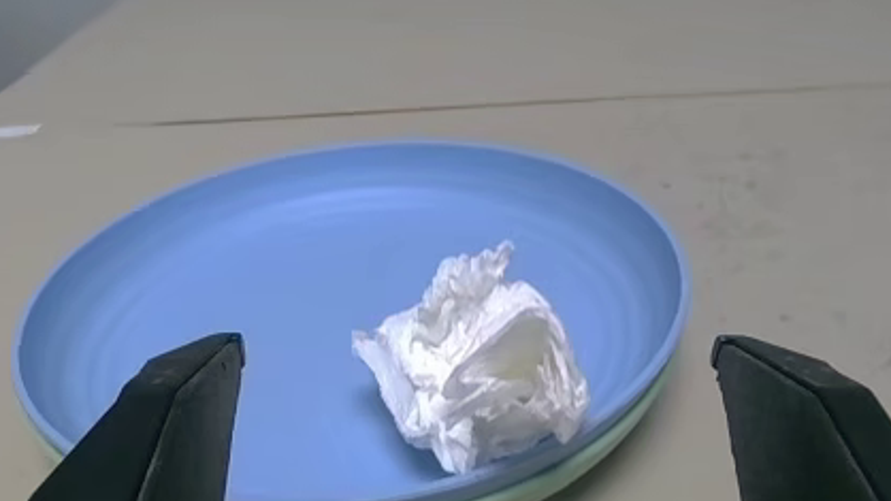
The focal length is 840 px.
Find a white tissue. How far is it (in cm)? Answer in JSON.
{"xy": [474, 365], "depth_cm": 18.9}
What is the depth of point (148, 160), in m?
0.425
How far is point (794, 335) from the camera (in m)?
0.262
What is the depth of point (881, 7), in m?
0.553
